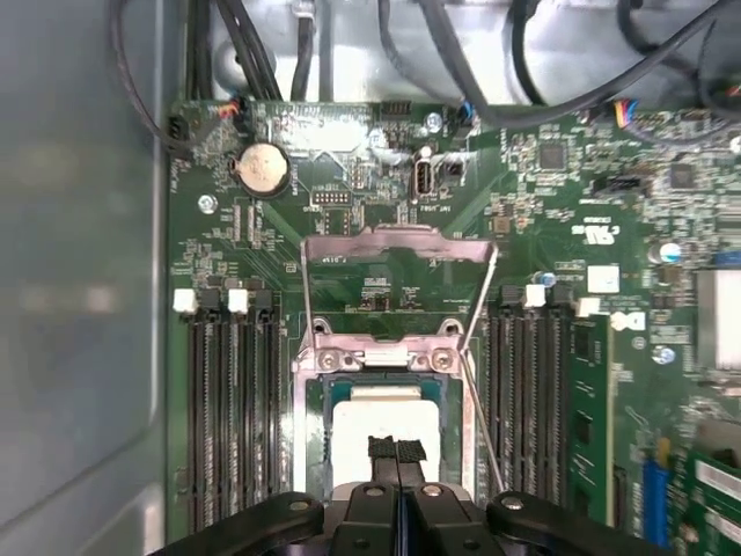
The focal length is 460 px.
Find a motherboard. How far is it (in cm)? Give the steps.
Position in the image: (564, 220)
Endpoints: (169, 319), (727, 324)
Apparent size = sqrt((727 - 169)^2 + (324 - 319)^2) = 558 px
Actual size: about 23.3 cm
Distance = focal length * actual size / apparent size = 460 * 23.3 / 558 = 19.2 cm
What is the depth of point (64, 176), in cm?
12.6
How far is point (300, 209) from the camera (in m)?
0.19
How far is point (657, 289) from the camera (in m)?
0.20
